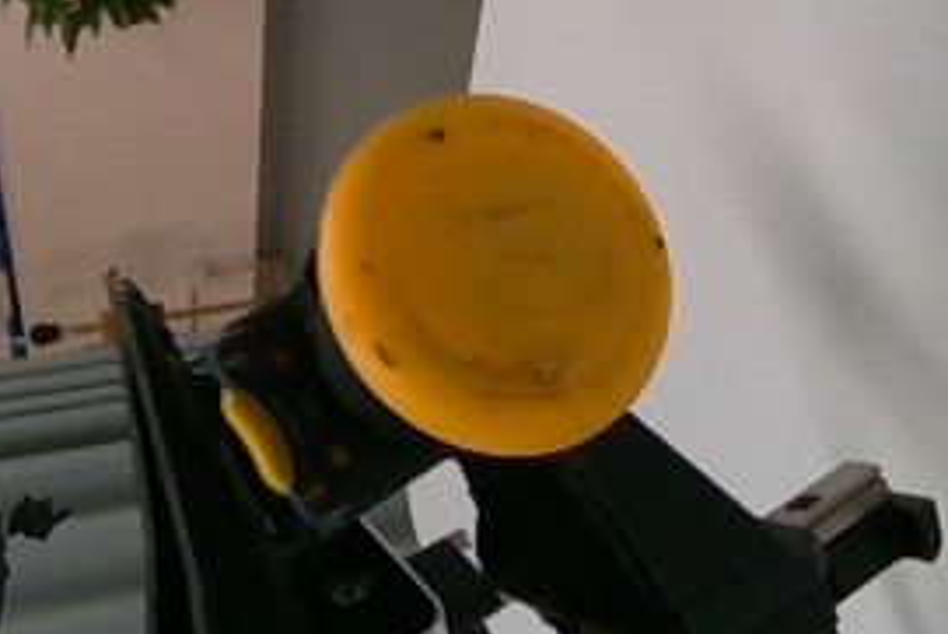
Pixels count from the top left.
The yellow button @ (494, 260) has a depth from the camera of 0.14 metres.
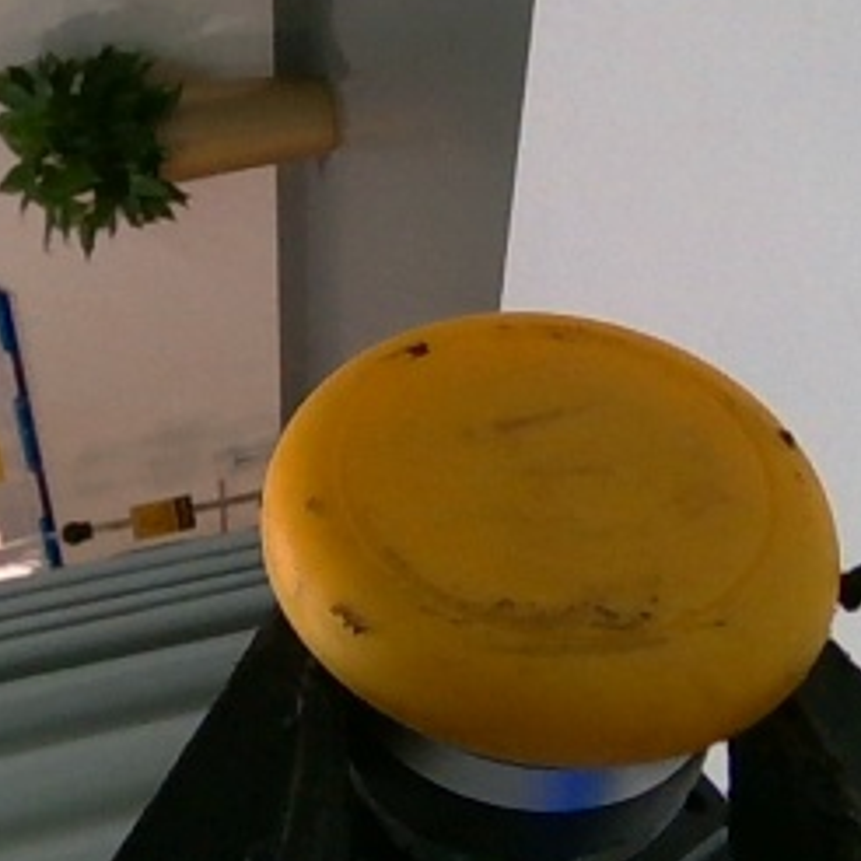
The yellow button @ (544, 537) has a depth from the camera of 0.08 metres.
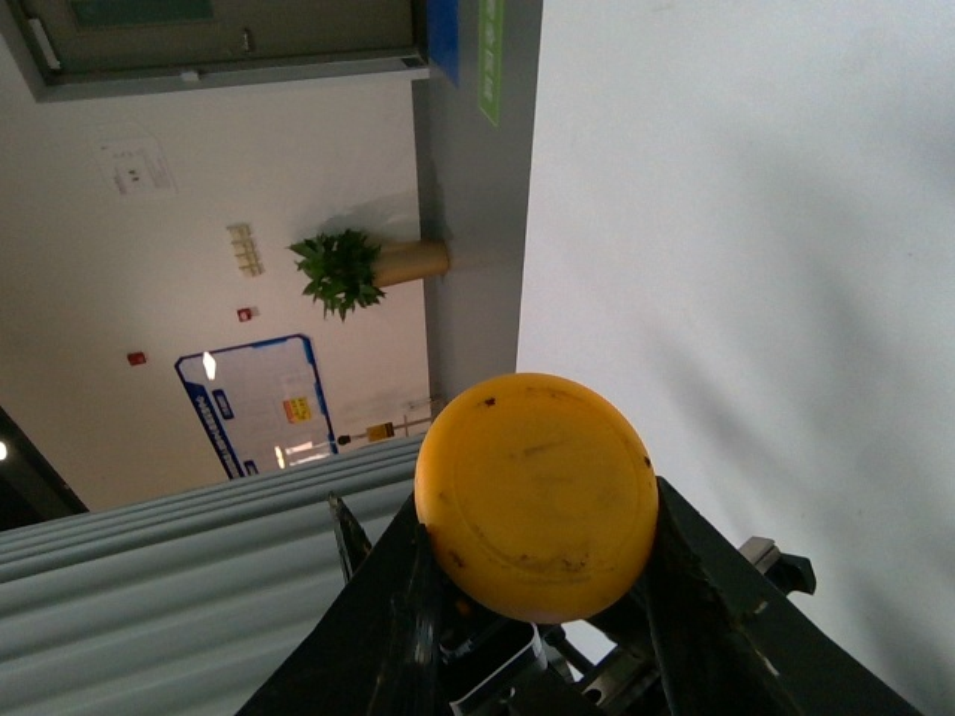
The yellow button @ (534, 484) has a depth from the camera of 0.08 metres.
